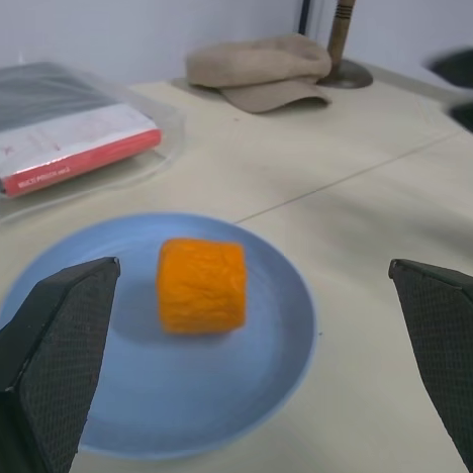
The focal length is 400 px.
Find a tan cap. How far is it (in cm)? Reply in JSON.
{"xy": [263, 75], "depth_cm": 57.5}
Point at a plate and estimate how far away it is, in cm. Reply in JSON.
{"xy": [175, 396], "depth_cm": 21.9}
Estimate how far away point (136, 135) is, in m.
0.389
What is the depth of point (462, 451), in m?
0.072
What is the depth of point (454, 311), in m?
0.076
